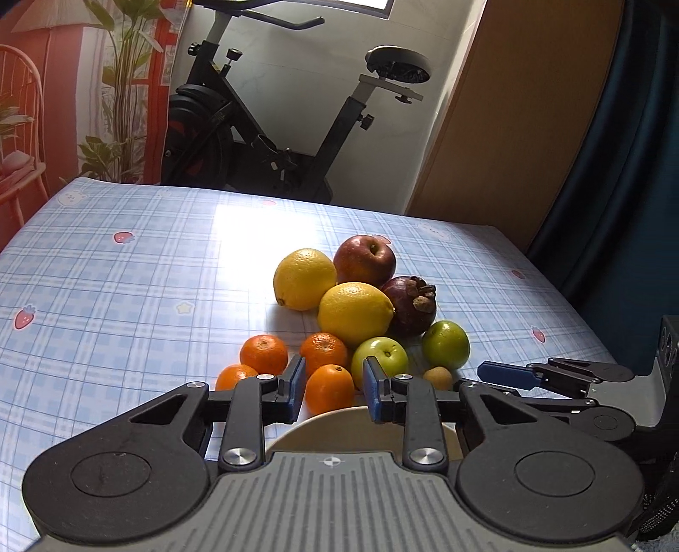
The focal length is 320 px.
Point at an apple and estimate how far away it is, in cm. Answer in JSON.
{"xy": [366, 259], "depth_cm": 31.3}
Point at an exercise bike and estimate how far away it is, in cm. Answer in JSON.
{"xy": [203, 156], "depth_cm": 104.1}
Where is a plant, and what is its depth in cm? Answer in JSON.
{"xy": [116, 159], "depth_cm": 75.3}
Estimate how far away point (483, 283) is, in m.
0.444
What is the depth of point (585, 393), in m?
0.178
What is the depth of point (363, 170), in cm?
129.8
